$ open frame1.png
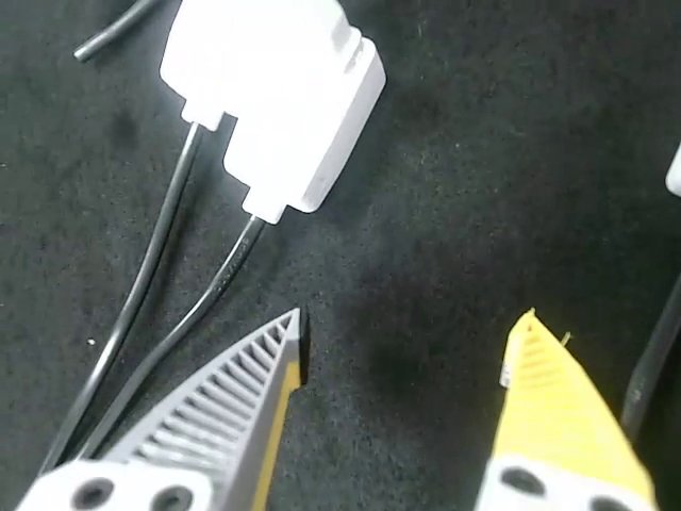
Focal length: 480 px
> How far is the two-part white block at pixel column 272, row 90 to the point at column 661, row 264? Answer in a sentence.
The direct distance between the two-part white block at pixel column 272, row 90 and the point at column 661, row 264 works out to 111 mm.
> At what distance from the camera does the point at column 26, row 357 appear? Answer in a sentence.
By my estimate, the point at column 26, row 357 is 171 mm from the camera.
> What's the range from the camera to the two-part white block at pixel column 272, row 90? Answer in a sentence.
From the viewpoint of this photo, the two-part white block at pixel column 272, row 90 is 135 mm away.
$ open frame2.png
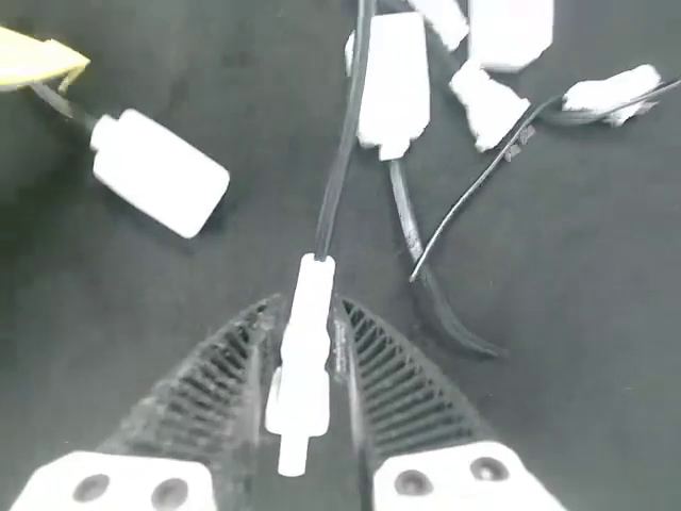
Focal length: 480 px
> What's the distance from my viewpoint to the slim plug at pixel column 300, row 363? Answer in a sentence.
The range from the camera to the slim plug at pixel column 300, row 363 is 124 mm.
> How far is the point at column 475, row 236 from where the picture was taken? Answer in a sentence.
The point at column 475, row 236 has a depth from the camera of 256 mm.
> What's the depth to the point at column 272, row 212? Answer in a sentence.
The z-distance from the camera to the point at column 272, row 212 is 231 mm.
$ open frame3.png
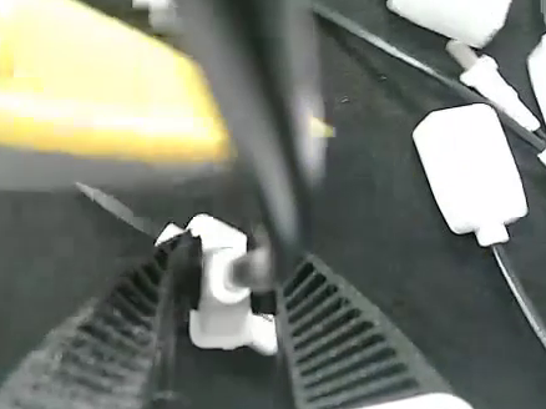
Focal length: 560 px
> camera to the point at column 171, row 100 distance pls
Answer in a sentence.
In this image, the depth of the point at column 171, row 100 is roughly 97 mm.
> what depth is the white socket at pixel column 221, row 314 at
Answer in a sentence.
By my estimate, the white socket at pixel column 221, row 314 is 128 mm from the camera.
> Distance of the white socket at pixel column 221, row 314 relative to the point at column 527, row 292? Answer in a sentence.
The direct distance between the point at column 527, row 292 and the white socket at pixel column 221, row 314 works out to 157 mm.
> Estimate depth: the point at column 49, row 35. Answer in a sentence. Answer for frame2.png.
The point at column 49, row 35 lies at roughly 207 mm from the camera.
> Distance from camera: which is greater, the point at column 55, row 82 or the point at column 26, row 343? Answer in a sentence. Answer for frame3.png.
When the point at column 55, row 82 and the point at column 26, row 343 are compared by camera distance, the farther is the point at column 26, row 343.
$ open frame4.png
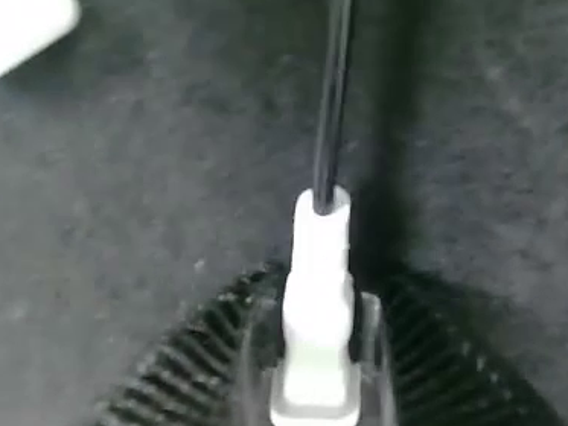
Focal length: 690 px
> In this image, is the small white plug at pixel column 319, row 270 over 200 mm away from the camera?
No.
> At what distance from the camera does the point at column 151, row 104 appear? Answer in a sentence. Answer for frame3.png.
The point at column 151, row 104 sits 94 mm from the camera.
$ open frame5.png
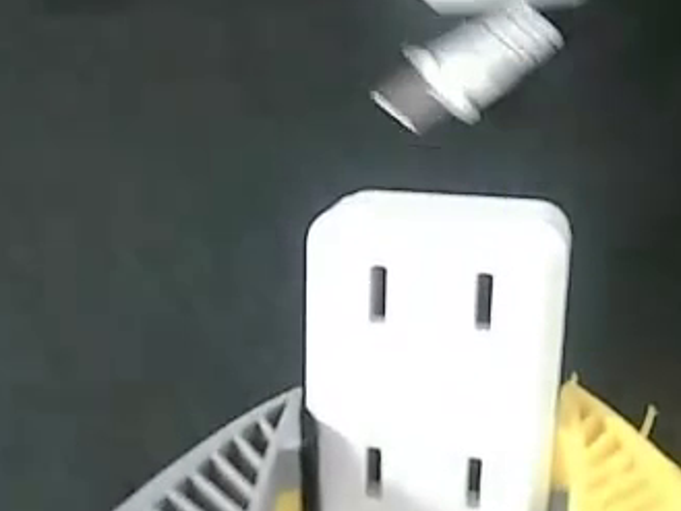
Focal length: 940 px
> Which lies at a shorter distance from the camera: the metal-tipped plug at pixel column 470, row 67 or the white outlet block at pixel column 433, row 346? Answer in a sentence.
In the comparison between the metal-tipped plug at pixel column 470, row 67 and the white outlet block at pixel column 433, row 346, the closer to the camera is the white outlet block.
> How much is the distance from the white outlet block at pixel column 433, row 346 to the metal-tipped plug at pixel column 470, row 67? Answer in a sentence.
The vector from the white outlet block at pixel column 433, row 346 to the metal-tipped plug at pixel column 470, row 67 has a length of 187 mm.
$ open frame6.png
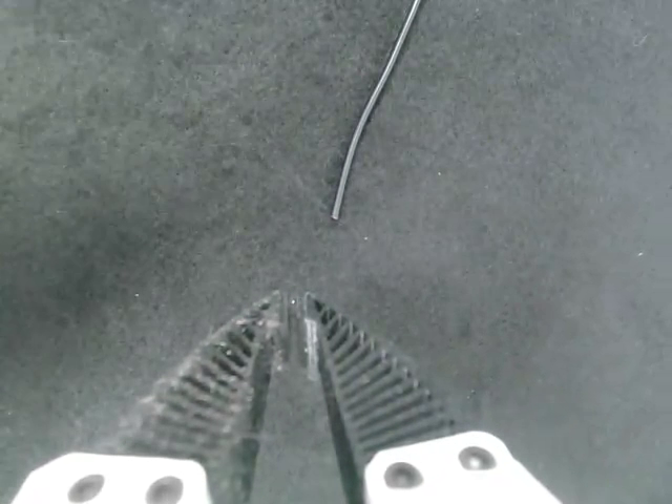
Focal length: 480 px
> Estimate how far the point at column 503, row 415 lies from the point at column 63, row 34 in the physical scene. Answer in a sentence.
The actual distance between the point at column 63, row 34 and the point at column 503, row 415 is close to 239 mm.
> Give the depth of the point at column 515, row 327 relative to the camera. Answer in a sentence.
From the viewpoint of this photo, the point at column 515, row 327 is 220 mm away.
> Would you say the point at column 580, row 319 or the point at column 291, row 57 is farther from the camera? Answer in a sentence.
Comparing the point at column 580, row 319 with the point at column 291, row 57, the object at greater depth is the point at column 580, row 319.
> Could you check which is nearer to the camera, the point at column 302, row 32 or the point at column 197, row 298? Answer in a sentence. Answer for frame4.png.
Looking at the point at column 302, row 32 and the point at column 197, row 298, the camera sits closer to the point at column 302, row 32.
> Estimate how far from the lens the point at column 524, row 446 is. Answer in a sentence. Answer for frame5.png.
From where the picture was taken, the point at column 524, row 446 is about 122 mm away.
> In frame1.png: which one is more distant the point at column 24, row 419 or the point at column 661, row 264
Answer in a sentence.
Out of the point at column 24, row 419 and the point at column 661, row 264, the one further from the camera is the point at column 24, row 419.
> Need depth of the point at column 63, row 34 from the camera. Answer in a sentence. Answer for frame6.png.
The distance from the camera to the point at column 63, row 34 is 170 mm.
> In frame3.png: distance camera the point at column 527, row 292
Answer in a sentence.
The point at column 527, row 292 lies at roughly 234 mm from the camera.
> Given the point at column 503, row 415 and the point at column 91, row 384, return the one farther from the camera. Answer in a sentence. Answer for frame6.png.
Seen from the camera, of the point at column 503, row 415 and the point at column 91, row 384 the further one is the point at column 503, row 415.
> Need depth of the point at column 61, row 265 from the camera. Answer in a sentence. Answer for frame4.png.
The estimated depth of the point at column 61, row 265 from the camera is 148 mm.
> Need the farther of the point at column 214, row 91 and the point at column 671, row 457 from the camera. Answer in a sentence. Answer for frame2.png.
Measured from the camera, the farther of the point at column 214, row 91 and the point at column 671, row 457 is the point at column 671, row 457.
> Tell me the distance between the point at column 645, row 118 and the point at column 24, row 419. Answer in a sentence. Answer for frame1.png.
The distance of the point at column 645, row 118 from the point at column 24, row 419 is about 215 mm.
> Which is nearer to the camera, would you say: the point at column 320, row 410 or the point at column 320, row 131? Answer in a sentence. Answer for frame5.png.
For the point at column 320, row 410 versus the point at column 320, row 131, closer to the camera is the point at column 320, row 410.
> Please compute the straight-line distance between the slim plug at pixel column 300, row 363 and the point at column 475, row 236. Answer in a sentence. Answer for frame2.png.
A string stretched from the slim plug at pixel column 300, row 363 to the point at column 475, row 236 would measure 161 mm.
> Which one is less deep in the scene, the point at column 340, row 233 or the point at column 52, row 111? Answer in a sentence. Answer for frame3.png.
Of the point at column 340, row 233 and the point at column 52, row 111, the camera is closer to the point at column 52, row 111.
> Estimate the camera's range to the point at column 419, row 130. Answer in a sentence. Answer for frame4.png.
Measured from the camera, the point at column 419, row 130 is 97 mm away.
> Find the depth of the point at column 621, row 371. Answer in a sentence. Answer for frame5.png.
Looking through the camera, the point at column 621, row 371 is about 275 mm away.
